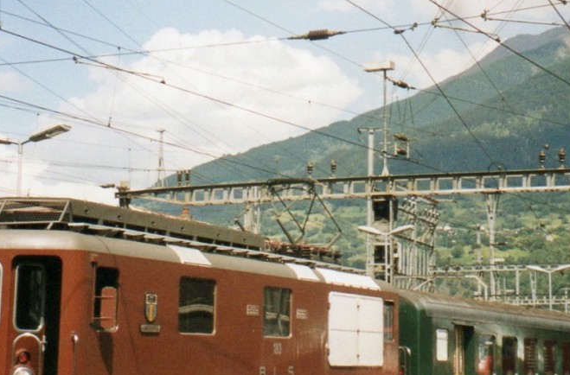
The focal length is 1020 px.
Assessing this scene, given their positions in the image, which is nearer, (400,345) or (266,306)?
(266,306)

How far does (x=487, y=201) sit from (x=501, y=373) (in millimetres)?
31011

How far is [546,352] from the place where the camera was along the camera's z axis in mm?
24359

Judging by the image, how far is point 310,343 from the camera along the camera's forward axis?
15747 millimetres

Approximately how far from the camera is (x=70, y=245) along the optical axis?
454 inches

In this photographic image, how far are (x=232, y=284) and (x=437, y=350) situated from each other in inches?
289

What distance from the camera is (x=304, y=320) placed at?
616 inches

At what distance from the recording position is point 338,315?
16.6 meters

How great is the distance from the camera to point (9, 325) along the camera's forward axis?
1128 centimetres

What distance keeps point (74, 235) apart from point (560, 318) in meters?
17.1

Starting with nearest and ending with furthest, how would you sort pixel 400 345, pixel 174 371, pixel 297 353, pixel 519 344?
pixel 174 371 → pixel 297 353 → pixel 400 345 → pixel 519 344

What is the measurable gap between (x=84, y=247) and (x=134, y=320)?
1.20 metres

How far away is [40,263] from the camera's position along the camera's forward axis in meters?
11.6

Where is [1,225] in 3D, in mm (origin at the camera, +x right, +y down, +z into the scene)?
(-3377, 449, 12232)

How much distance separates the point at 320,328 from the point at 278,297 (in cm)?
130

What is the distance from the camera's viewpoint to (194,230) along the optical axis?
1410 centimetres

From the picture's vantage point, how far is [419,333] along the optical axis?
19530mm

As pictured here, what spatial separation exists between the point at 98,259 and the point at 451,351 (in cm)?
1071

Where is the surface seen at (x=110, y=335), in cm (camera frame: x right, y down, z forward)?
(-201, 171, 1179)

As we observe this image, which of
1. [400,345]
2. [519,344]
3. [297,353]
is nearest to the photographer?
[297,353]

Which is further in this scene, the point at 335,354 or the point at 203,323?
the point at 335,354

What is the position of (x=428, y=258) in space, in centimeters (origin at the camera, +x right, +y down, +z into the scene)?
(738, 367, 5205)

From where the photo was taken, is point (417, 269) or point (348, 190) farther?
point (417, 269)
